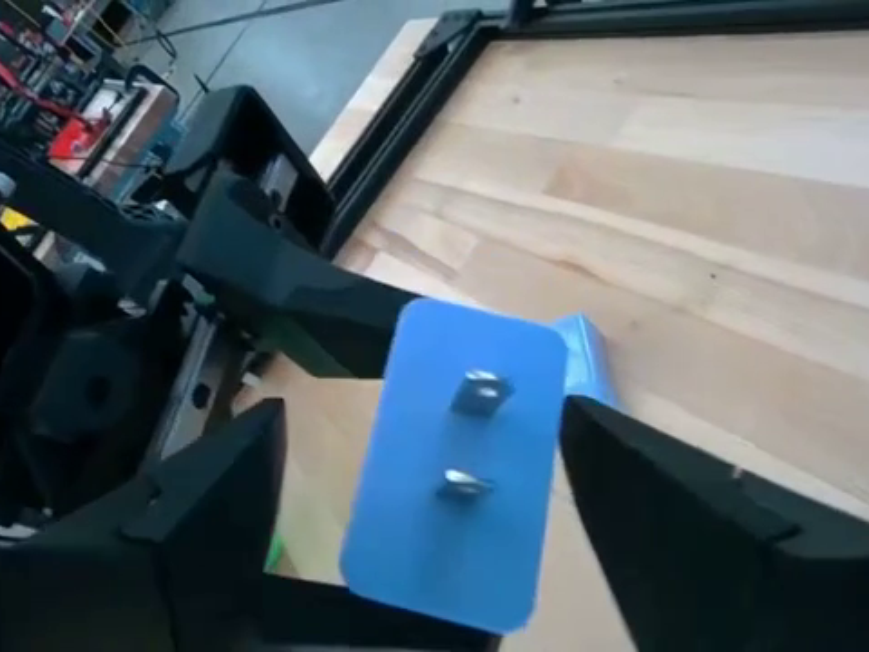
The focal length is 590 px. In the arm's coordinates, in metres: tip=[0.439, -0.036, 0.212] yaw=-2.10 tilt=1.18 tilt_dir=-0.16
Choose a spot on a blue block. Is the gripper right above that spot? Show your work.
Blue block: at (440, 549)
Where the gripper would land: (434, 423)
Error right in the picture ≈ 0.003 m
Error up in the picture ≈ -0.025 m
Picture right, in the arm's axes = (cos(yaw), sin(yaw)) = (cos(-2.10), sin(-2.10)) = (-0.505, -0.863)
Picture up, in the arm's axes = (-sin(yaw), cos(yaw)) = (0.863, -0.505)
Move = error right × picture right + error up × picture up = 0.003 × (-0.505, -0.863) + (-0.025) × (0.863, -0.505) = (-0.023, 0.010) m
New position = tip + move = (0.439, -0.036) + (-0.023, 0.010) = (0.416, -0.026) m
Length of the move = √((-0.023)² + 0.010²) = 0.025 m
Lined up (within 0.02 m)? 0.025 ≥ 0.02, so no
